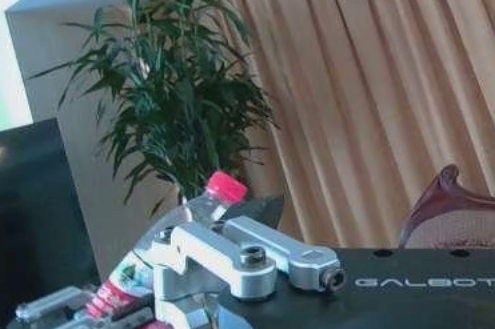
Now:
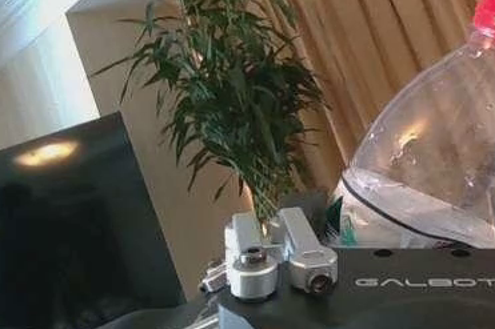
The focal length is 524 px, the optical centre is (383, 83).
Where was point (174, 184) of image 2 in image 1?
[108, 197]
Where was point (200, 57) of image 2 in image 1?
[148, 68]
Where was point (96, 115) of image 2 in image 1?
[29, 120]
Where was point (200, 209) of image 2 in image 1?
[134, 225]
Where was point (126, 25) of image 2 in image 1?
[71, 29]
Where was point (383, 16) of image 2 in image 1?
[337, 39]
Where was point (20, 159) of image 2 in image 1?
out of view
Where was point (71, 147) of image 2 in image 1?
out of view
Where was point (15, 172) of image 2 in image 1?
out of view
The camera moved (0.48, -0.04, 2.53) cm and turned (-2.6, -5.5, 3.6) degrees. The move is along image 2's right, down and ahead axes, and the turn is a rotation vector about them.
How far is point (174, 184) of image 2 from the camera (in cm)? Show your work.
In image 1: (108, 197)
Lens distortion: small
With the camera's turn undone = (108, 197) rotated by (2.6, 5.5, -3.6) degrees = (178, 183)
Parallax in x = 178 - 174 = 4 px, too small to triangulate
Depth ≈ 279.5 cm
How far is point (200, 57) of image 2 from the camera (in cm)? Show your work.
In image 1: (148, 68)
Lens distortion: small
With the camera's turn undone = (148, 68) rotated by (2.6, 5.5, -3.6) degrees = (205, 58)
Parallax in x = 205 - 200 = 5 px, too small to triangulate
Depth ≈ 231.2 cm
